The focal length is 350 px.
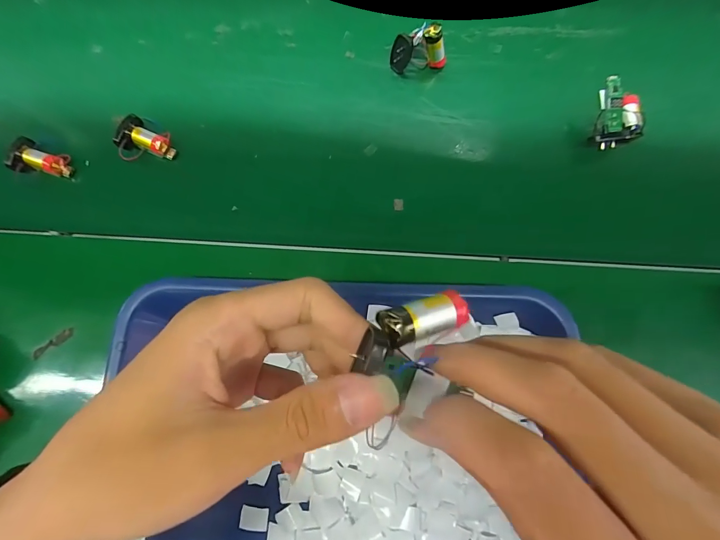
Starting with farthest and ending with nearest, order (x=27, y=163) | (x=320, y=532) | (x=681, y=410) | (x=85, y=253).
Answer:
(x=85, y=253)
(x=27, y=163)
(x=320, y=532)
(x=681, y=410)

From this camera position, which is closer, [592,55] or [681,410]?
[681,410]

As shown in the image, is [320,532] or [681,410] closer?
[681,410]

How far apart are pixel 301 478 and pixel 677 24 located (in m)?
0.531

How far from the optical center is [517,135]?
0.349 metres

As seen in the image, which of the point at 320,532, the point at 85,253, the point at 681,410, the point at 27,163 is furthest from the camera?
the point at 85,253

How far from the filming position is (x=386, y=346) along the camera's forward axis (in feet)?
0.396

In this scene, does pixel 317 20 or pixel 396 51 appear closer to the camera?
pixel 396 51

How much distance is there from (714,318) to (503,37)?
1.009ft

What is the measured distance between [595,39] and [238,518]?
0.511 m

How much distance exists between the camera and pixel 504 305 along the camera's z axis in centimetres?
26.0

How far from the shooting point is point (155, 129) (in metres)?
0.331

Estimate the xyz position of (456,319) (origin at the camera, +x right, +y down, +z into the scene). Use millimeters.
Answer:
(38, 19, 137)

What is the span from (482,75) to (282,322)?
0.328m

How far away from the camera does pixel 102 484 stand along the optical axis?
0.103 m

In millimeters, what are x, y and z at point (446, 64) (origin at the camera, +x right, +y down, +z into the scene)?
(84, -199, 336)

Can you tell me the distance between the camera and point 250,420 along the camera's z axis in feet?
0.364

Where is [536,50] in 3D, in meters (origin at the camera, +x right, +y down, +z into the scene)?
(0.170, -0.212, 0.334)

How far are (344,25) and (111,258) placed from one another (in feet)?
1.401

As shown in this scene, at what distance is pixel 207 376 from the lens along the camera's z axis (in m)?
0.122

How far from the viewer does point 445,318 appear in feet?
0.442

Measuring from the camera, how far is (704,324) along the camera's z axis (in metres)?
0.275

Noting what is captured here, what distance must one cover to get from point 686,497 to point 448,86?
34.3 centimetres
